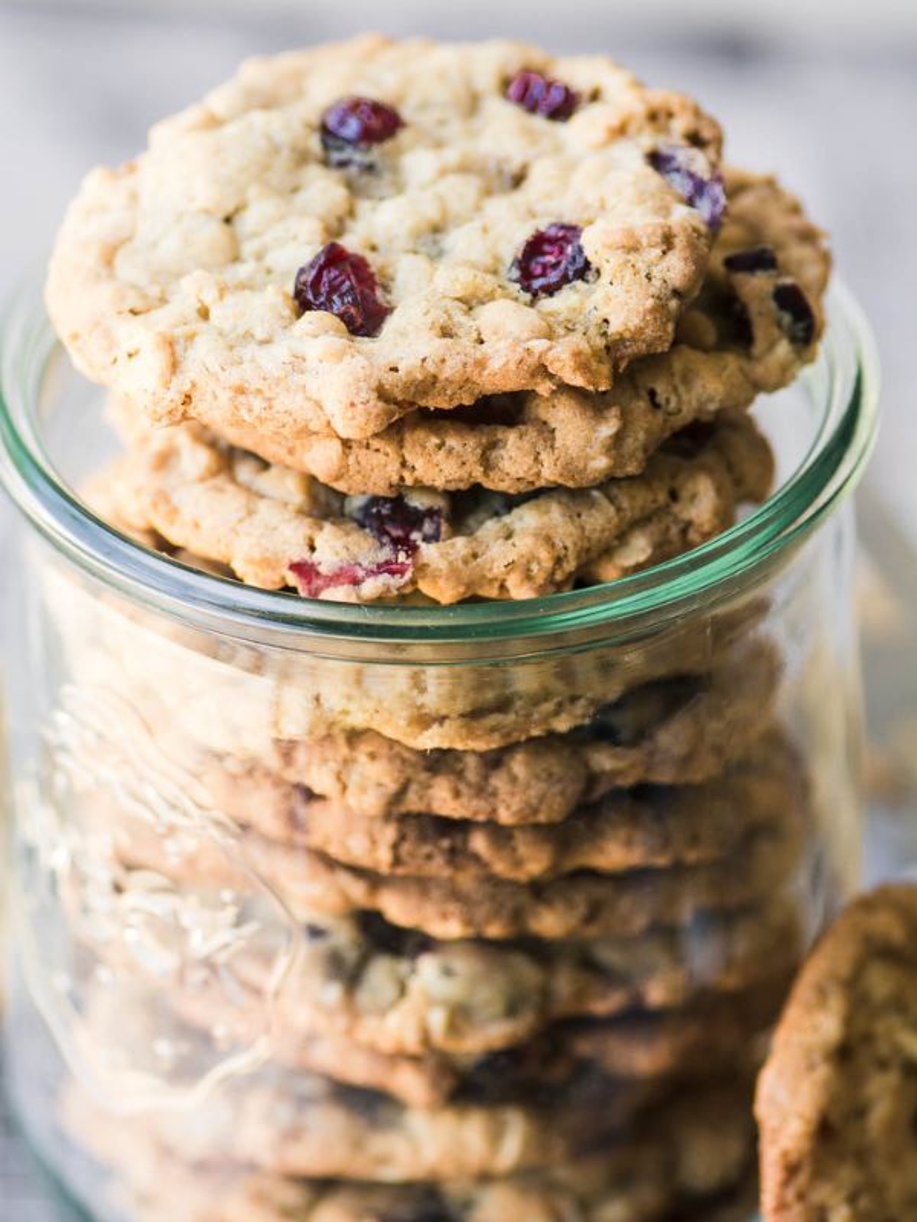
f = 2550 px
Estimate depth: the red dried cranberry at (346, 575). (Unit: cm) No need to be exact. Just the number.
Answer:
26
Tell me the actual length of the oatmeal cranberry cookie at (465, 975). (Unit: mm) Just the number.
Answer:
77
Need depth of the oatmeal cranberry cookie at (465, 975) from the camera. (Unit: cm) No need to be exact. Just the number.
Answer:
28
